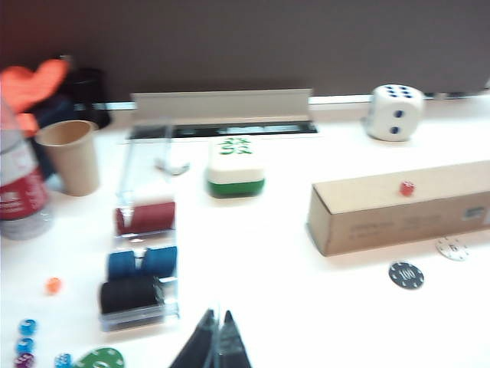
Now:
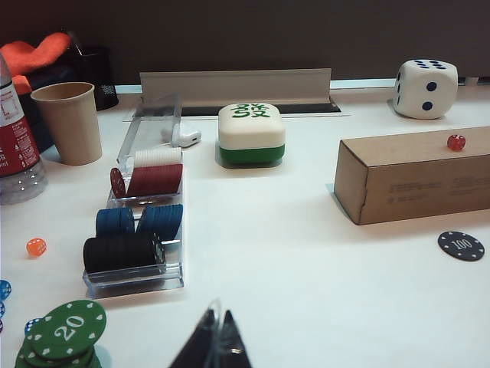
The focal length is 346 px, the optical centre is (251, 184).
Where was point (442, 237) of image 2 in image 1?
[392, 268]
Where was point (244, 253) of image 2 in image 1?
[230, 286]
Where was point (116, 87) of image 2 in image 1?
[110, 104]
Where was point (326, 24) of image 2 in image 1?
[305, 47]
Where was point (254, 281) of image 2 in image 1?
[238, 313]
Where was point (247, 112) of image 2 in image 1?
[232, 148]
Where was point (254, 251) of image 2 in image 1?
[238, 284]
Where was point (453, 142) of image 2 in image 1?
[404, 189]
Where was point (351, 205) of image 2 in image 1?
[319, 239]
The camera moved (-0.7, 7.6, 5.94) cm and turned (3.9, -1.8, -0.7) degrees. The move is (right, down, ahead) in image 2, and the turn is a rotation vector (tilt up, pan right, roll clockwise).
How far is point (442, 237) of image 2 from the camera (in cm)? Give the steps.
Match in image 1: (392, 268)
Lens distortion: small
With the camera's turn undone = (392, 268) rotated by (-3.9, 1.8, 0.7) degrees = (407, 297)
Parallax in y = 297 − 237 = 60 px
Pixels from centre = 297 − 184 = 113 px
Depth = (focal length × move down − pixels from centre × move ahead) / parallax = (346 × 7.6 − 113 × 5.94) / 60 = (2629.6 − 671.22) / 60 = 1958.38 / 60 = 32.6 cm
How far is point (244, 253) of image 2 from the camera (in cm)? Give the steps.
Match in image 1: (230, 286)
Lens distortion: small
With the camera's turn undone = (230, 286) rotated by (-3.9, 1.8, 0.7) degrees = (239, 312)
Parallax in y = 312 − 253 = 59 px
Pixels from centre = 312 − 184 = 128 px
Depth = (focal length × move down − pixels from centre × move ahead) / parallax = (346 × 7.6 − 128 × 5.94) / 59 = (2629.6 − 760.32) / 59 = 1869.28 / 59 = 31.7 cm
